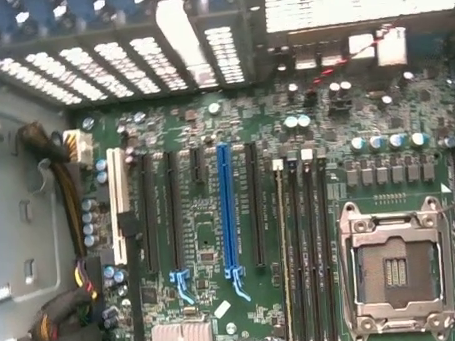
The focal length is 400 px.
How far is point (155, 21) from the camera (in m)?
0.190
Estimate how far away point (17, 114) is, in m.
0.250
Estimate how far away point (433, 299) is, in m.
0.273
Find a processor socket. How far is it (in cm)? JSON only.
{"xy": [394, 253], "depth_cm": 27.7}
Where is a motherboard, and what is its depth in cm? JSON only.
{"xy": [334, 216], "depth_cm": 28.4}
